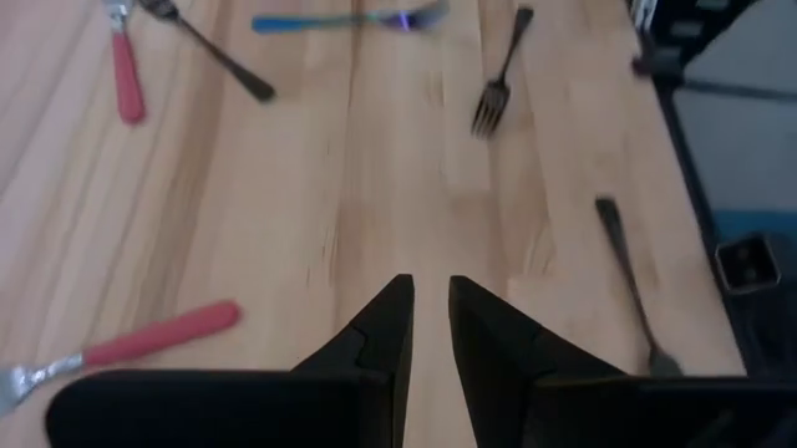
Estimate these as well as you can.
Operator: With the origin at the slim dark grey utensil at pixel <663, 365> and x increasing to the left in the image, is the dark grey metal utensil at pixel <262, 91>'s x coordinate positive or negative?
1) negative
2) positive
Robot: 2
Operator: Would shifting the slim dark grey utensil at pixel <663, 365> to the left, in the camera's view, reduce its clearance from the red-handled fork at pixel <128, 79>?
1) no
2) yes
Robot: 2
Operator: If a robot that mixes up left and right were told to grab the one on the left in this view, which of the red-handled fork at pixel <128, 79> or the dark grey metal utensil at pixel <262, 91> would it grab?
1) the red-handled fork
2) the dark grey metal utensil
Robot: 2
